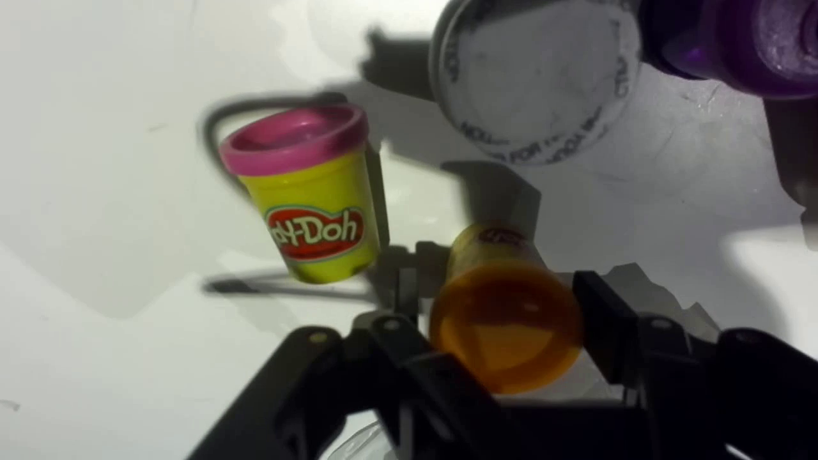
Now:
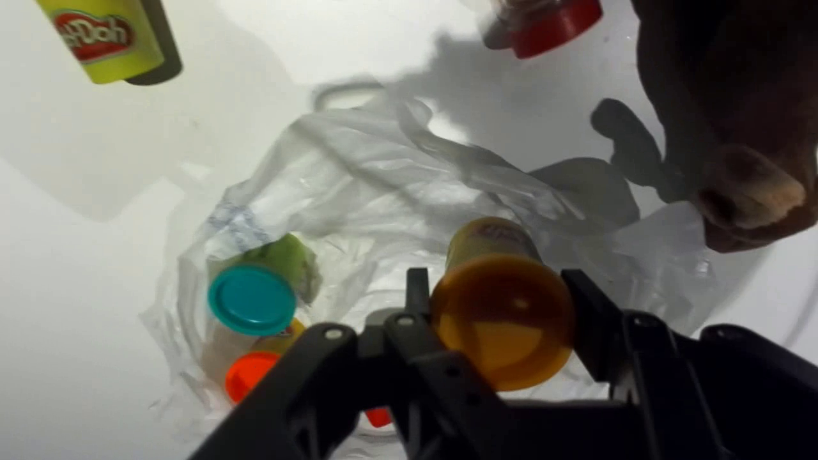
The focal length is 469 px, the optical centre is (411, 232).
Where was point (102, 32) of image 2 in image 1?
[332, 230]
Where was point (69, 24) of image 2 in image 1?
[292, 221]
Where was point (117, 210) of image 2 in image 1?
hidden
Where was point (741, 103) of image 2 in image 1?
out of view
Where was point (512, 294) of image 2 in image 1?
moved
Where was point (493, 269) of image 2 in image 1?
moved
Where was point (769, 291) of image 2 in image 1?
out of view
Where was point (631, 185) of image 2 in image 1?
out of view
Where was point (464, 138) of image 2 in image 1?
hidden
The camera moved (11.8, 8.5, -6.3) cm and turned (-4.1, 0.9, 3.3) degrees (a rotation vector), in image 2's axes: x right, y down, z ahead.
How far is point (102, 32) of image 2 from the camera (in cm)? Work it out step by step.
Same point in image 1: (332, 230)
Lens distortion: small
Corrected for the turn = (332, 230) rotated by (4.1, -0.9, -3.3) degrees = (323, 201)
Shift in x = 323 - 102 = 221 px
Pixels from centre = 323 - 411 = -88 px
Depth = (focal length · move right - pixels from centre · move ahead) / shift = (469 · 11.8 - (-88) · (-6.3)) / 221 = (5534.2 - 554.4) / 221 = 4979.8 / 221 = 22.5 cm
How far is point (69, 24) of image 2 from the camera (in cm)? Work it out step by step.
Same point in image 1: (292, 221)
Lens distortion: small
Corrected for the turn = (292, 221) rotated by (4.1, -0.9, -3.3) degrees = (282, 194)
Shift in x = 282 - 69 = 213 px
Pixels from centre = 282 - 411 = -129 px
Depth = (focal length · move right - pixels from centre · move ahead) / shift = (469 · 11.8 - (-129) · (-6.3)) / 213 = (5534.2 - 812.7) / 213 = 4721.5 / 213 = 22.2 cm
